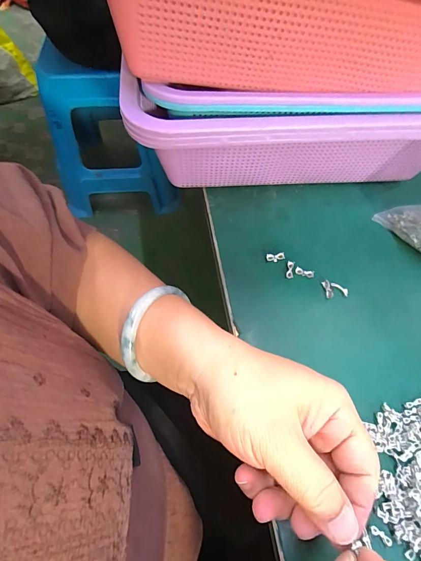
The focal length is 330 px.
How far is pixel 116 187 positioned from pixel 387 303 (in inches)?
39.45

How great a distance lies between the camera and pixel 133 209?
1.23 meters

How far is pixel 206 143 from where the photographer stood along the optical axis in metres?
0.24

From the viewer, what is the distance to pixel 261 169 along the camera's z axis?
0.967 feet

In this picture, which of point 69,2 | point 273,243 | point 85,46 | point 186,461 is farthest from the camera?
point 85,46

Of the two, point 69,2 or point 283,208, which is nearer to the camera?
point 283,208

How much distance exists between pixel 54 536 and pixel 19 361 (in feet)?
0.26

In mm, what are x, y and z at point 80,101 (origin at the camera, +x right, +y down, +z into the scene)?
(-342, -471, 881)

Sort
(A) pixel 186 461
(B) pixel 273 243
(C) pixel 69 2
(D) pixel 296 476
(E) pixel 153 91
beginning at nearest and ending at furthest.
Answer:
(D) pixel 296 476
(E) pixel 153 91
(B) pixel 273 243
(A) pixel 186 461
(C) pixel 69 2

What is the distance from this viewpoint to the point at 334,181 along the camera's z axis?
0.33 metres

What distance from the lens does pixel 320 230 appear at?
0.31 m

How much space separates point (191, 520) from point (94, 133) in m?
1.30

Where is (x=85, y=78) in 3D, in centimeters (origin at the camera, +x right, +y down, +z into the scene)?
(-30.9, -50.2, 82.9)

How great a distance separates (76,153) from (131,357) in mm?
961

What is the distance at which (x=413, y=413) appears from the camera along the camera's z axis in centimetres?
22.4

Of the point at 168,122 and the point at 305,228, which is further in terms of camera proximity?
the point at 305,228

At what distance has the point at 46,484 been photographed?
0.493 feet

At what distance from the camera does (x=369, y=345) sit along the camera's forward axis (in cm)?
25.3

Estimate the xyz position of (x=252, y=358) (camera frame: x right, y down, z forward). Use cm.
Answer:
(2.3, 4.2, 17.9)

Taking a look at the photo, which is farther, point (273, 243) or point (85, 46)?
point (85, 46)

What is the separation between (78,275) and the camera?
24.7cm

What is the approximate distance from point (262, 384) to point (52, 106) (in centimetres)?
99.0

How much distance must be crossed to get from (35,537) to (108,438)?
5.7 cm
